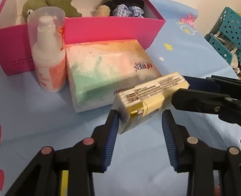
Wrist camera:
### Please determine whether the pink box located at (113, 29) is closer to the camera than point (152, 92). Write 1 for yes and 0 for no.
0

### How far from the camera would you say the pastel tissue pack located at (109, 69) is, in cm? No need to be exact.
About 18 centimeters.

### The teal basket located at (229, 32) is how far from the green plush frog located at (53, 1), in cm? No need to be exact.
About 88 centimeters.

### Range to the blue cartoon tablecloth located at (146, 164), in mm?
About 181 millimeters.

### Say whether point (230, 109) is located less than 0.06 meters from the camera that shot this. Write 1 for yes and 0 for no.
0

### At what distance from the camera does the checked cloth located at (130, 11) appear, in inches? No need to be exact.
About 9 inches.

